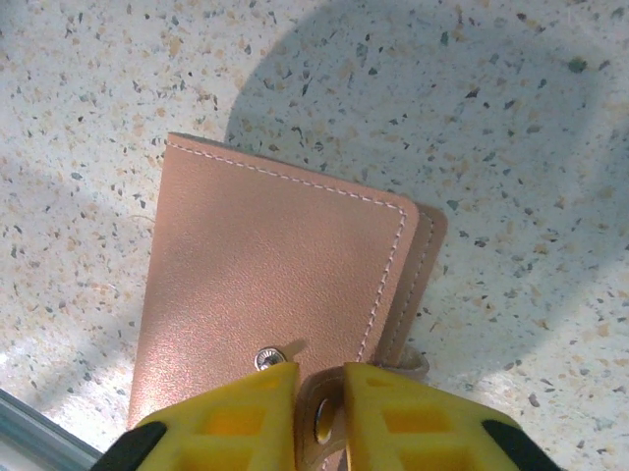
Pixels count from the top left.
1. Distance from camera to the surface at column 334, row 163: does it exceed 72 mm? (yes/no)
Yes.
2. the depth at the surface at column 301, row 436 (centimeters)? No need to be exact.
The surface at column 301, row 436 sits about 8 cm away.
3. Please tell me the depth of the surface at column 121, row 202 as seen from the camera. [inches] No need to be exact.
I'd estimate 5 in.
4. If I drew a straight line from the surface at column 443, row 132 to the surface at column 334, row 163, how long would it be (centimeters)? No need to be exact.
About 3 cm, straight-line.
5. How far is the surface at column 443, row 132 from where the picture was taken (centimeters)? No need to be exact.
Roughly 10 cm.
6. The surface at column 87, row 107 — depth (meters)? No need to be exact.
Estimated at 0.13 m.
